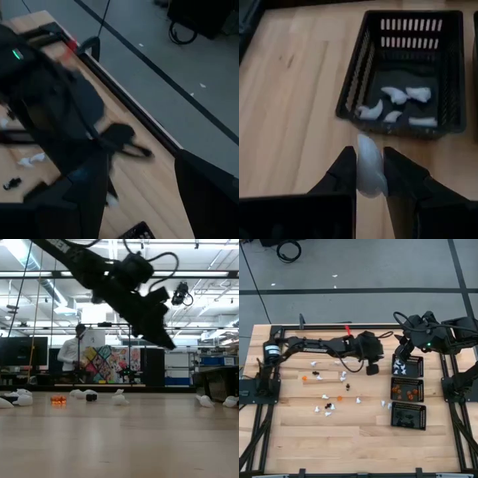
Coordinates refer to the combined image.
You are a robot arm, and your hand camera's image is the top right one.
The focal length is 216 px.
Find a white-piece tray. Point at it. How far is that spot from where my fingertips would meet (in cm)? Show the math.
Where the fingertips would meet: pixel (380, 159), depth ≈ 11.0 cm
White-piece tray: pixel (407, 70), depth ≈ 27.5 cm
Forward = object depth − fingertip depth = 27.5 − 11.0 = 16.5 cm
Right of the fingertips ≈ 5.0 cm
Down from the fingertips ≈ -8.5 cm
Total distance = √(forward² + right² + down²) = √(16.5² + 5.0² + (-8.5)²) = 19.2 cm
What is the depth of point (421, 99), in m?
0.25
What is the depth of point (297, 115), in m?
0.27
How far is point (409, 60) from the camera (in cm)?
28.2
